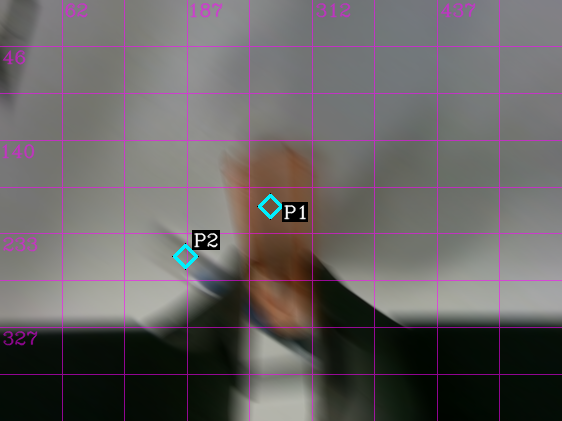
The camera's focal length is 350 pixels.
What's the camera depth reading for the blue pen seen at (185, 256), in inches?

6.4 in

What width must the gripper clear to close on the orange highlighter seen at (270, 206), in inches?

1.0 in

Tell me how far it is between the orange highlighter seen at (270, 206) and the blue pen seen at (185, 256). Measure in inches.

2.3 in

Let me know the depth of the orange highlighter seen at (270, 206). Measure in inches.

5.1 in

